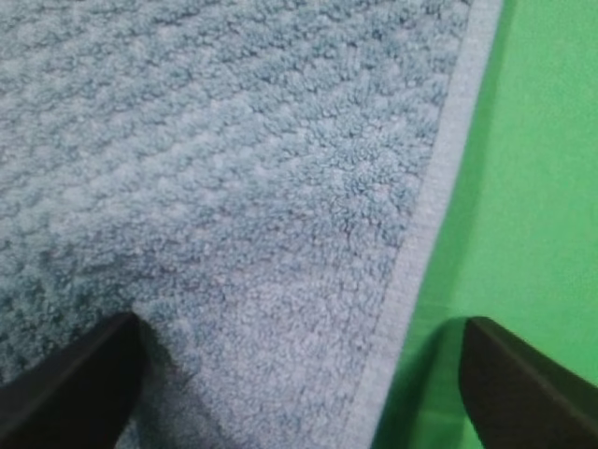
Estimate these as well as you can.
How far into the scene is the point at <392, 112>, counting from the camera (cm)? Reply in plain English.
11.3 centimetres, roughly.

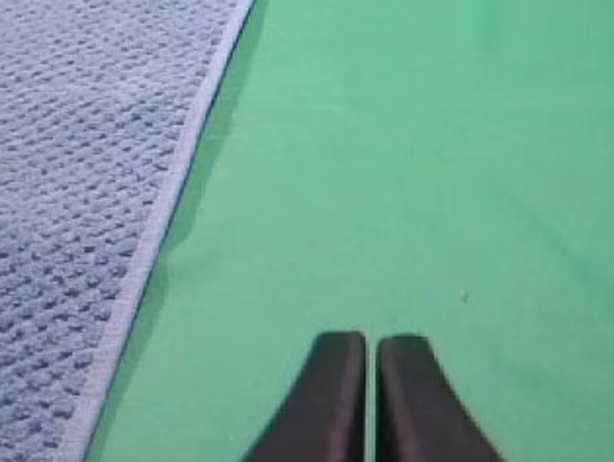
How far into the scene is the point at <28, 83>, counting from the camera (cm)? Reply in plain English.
47.3 centimetres, roughly.

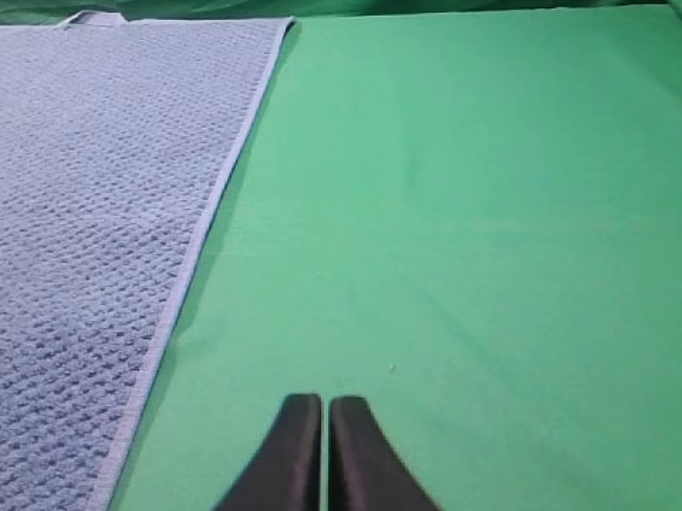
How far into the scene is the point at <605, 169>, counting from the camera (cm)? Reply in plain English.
49.9 centimetres, roughly.

